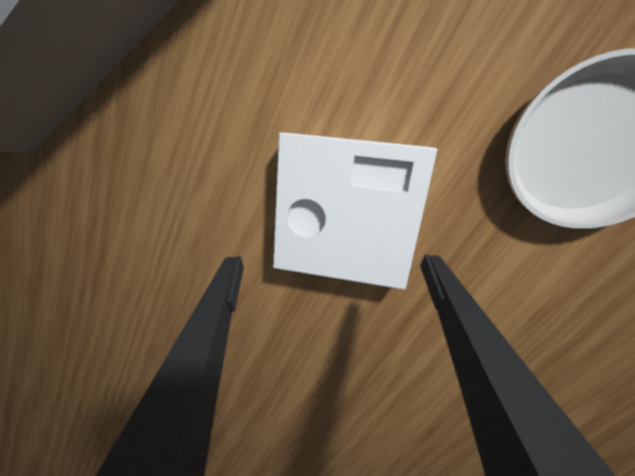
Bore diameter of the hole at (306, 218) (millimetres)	22 millimetres
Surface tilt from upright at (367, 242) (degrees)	90°
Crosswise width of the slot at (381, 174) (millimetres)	15 millimetres
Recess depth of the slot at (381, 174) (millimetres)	4 millimetres
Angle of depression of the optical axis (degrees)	68°
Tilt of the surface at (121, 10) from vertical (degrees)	0°
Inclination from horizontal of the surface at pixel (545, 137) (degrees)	0°
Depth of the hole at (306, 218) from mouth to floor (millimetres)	7 millimetres
